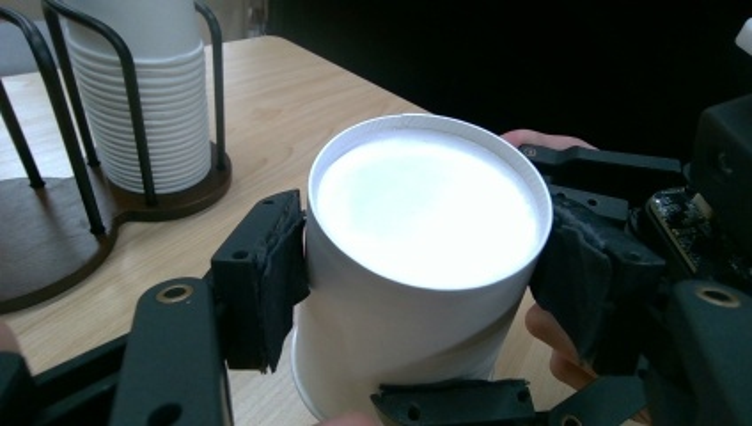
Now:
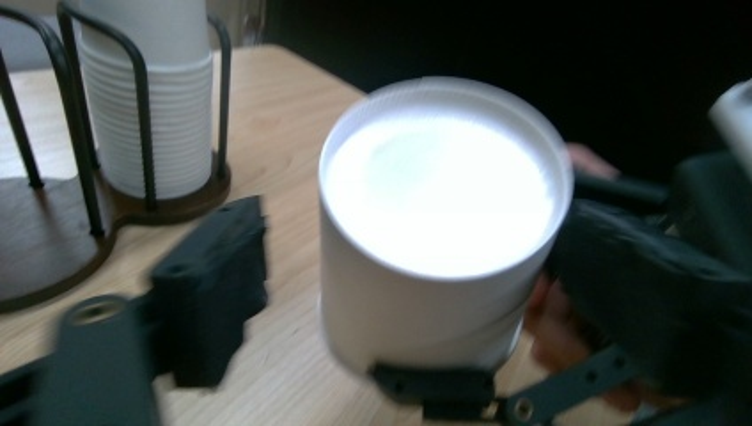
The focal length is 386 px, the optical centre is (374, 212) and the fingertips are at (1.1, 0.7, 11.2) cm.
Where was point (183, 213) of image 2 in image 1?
[184, 208]
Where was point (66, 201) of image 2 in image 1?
[67, 199]
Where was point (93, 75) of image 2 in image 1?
[81, 71]
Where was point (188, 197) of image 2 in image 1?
[189, 191]
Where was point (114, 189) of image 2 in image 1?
[114, 185]
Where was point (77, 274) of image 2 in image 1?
[78, 271]
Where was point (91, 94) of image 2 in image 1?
[83, 91]
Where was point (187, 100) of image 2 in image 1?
[178, 92]
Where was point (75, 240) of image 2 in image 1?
[76, 238]
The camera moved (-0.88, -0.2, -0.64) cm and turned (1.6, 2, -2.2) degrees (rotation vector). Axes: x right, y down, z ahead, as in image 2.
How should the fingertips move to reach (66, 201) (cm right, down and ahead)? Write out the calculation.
Same point in image 1: (67, 199)
Lens distortion: small
Without the rotation = (67, 199) rotated by (-1.6, -2, 2.2) degrees = (45, 197)
Shift in x = 45 - 66 = -21 px
Pixels from centre = 45 - 374 = -329 px
Depth = (focal length * move right - pixels from centre * move ahead) / shift = (386 * (-0.88) - (-329) * (-0.64)) / (-21) = (-339.68 - 210.56) / (-21) = -550.24 / (-21) = 26.2 cm
Right of the camera ≈ -21.2 cm
Down from the camera ≈ -0.7 cm
Offset = (right, down, depth) - fingertips = (-21.2, -0.7, 26.2) - (1.1, 0.7, 11.2) = (-22.3, -1.4, 15.0) cm
Would the fingertips close on that exact spot? no
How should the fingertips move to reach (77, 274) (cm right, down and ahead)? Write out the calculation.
Same point in image 1: (78, 271)
Lens distortion: small
Without the rotation = (78, 271) rotated by (-1.6, -2, 2.2) degrees = (52, 272)
Shift in x = 52 - 77 = -25 px
Pixels from centre = 52 - 374 = -322 px
Depth = (focal length * move right - pixels from centre * move ahead) / shift = (386 * (-0.88) - (-322) * (-0.64)) / (-25) = (-339.68 - 206.08) / (-25) = -545.76 / (-25) = 21.8 cm
Right of the camera ≈ -17.0 cm
Down from the camera ≈ 3.6 cm
Offset = (right, down, depth) - fingertips = (-17.0, 3.6, 21.8) - (1.1, 0.7, 11.2) = (-18.1, 2.9, 10.6) cm
Would the fingertips close on that exact spot? no
